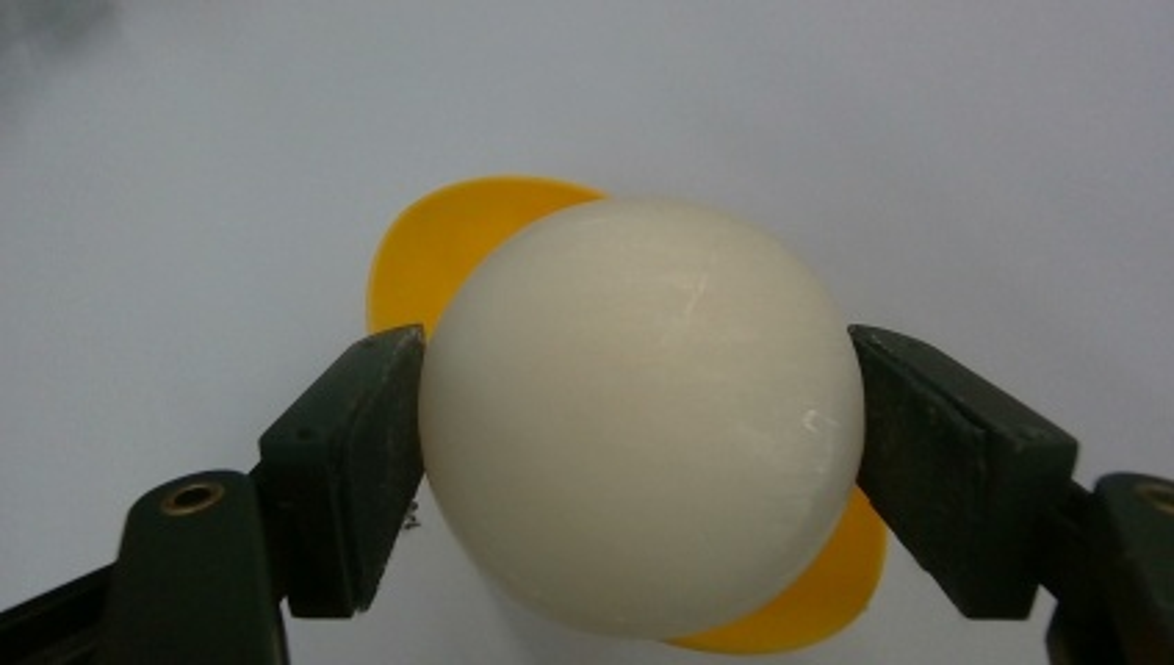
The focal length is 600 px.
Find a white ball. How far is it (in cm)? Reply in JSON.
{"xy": [640, 397], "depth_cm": 8.1}
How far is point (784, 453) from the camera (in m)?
0.081
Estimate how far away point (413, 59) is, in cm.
24.4
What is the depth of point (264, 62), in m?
0.257
